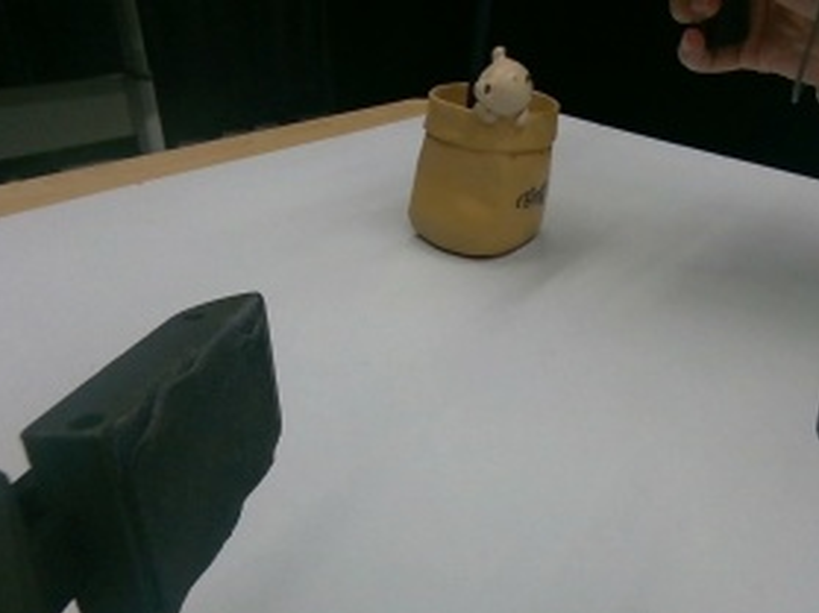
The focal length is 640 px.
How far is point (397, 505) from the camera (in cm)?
20.8
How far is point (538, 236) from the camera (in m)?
0.398
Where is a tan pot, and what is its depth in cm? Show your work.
Pixel: (485, 162)
Endpoints: (417, 159), (547, 181)
Span in pixels = √((547 - 417)² + (181 - 159)²) = 132 px
True span ≈ 7.3 cm
Distance from the camera = focal length · true span / span in pixels = 640 · 7.3 / 132 = 35.4 cm
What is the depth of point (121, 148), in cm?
170.2
